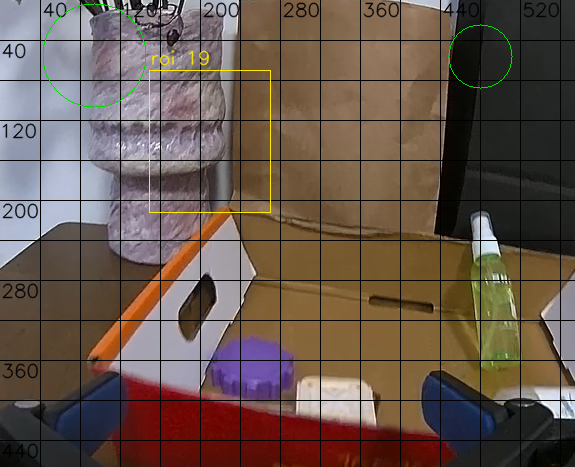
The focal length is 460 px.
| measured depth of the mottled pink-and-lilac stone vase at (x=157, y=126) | 37.7 centimetres. |
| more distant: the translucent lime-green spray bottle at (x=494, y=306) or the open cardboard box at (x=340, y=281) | The open cardboard box. |
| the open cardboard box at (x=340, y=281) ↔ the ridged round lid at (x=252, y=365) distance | 14.6 centimetres. |
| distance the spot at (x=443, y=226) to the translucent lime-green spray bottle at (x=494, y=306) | 12.3 centimetres. |
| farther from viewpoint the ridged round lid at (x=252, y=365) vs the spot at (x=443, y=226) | The spot at (x=443, y=226). |
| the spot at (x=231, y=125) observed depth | 47.6 centimetres. |
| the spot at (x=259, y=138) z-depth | 44.9 centimetres. |
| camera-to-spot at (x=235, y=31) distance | 45.3 centimetres. |
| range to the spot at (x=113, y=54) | 35.5 centimetres. |
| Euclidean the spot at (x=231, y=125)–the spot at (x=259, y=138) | 4.6 centimetres. |
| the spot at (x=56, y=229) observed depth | 50.8 centimetres. |
